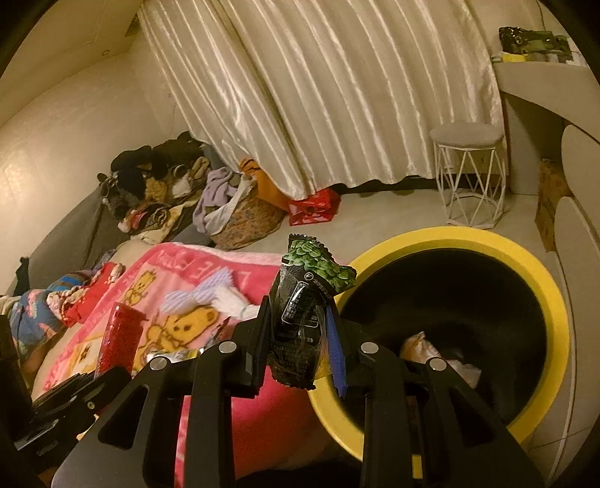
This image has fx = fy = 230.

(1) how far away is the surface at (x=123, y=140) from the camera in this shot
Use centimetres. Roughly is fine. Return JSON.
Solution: {"value_cm": 175}
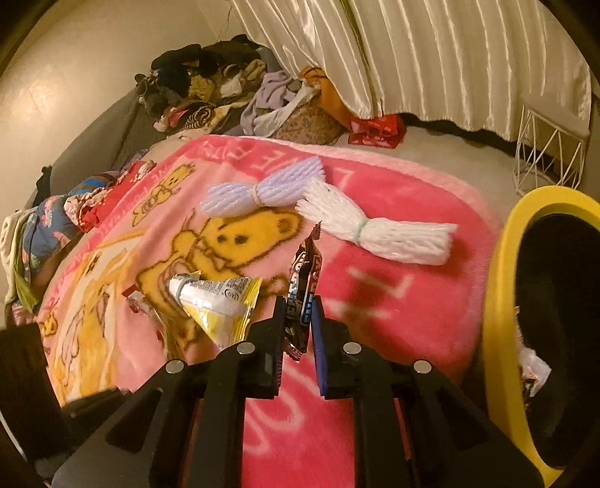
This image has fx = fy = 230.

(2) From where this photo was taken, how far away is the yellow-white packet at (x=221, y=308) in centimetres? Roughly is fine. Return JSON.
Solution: {"value_cm": 17}
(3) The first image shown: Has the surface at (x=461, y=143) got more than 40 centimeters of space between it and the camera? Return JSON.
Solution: {"value": true}
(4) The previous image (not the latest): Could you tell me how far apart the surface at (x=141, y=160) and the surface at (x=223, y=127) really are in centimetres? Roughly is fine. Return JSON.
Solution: {"value_cm": 69}
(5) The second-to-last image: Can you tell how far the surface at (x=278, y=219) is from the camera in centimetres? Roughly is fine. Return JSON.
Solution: {"value_cm": 162}
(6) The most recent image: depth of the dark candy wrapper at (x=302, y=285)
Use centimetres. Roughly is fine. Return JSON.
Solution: {"value_cm": 12}
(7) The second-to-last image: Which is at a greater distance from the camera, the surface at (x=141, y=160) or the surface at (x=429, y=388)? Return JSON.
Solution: {"value": "surface at (x=141, y=160)"}
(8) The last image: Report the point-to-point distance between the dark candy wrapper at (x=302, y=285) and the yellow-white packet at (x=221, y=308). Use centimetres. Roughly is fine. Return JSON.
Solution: {"value_cm": 9}
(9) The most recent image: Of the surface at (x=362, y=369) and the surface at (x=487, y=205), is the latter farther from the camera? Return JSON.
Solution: {"value": true}
